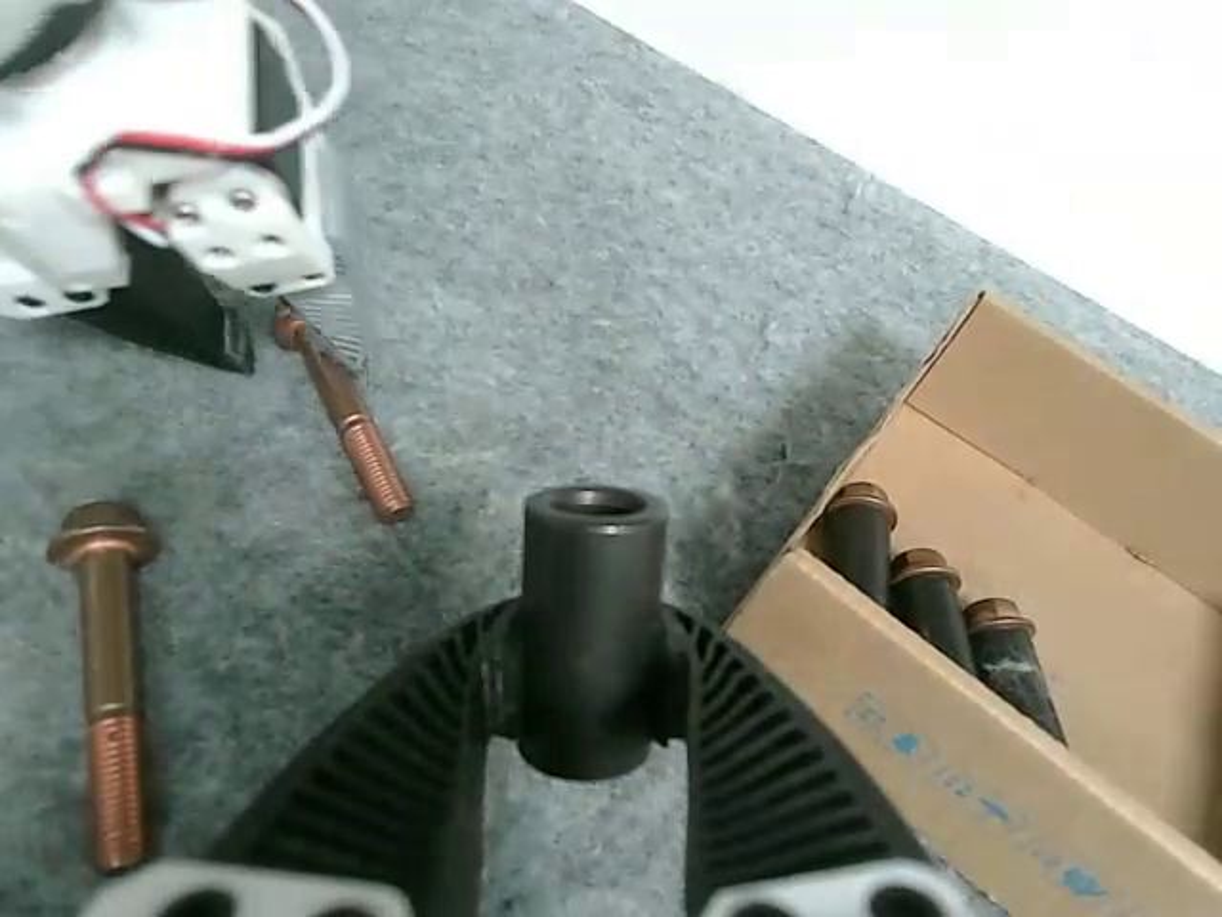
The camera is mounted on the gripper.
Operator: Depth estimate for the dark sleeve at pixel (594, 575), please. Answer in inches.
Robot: around 4.4 in
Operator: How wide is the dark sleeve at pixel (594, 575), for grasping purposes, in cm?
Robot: around 2.0 cm
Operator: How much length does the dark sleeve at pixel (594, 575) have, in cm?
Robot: around 4.1 cm
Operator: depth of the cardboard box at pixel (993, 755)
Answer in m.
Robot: around 0.170 m
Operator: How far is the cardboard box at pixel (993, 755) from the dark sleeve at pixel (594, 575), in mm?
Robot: around 104 mm
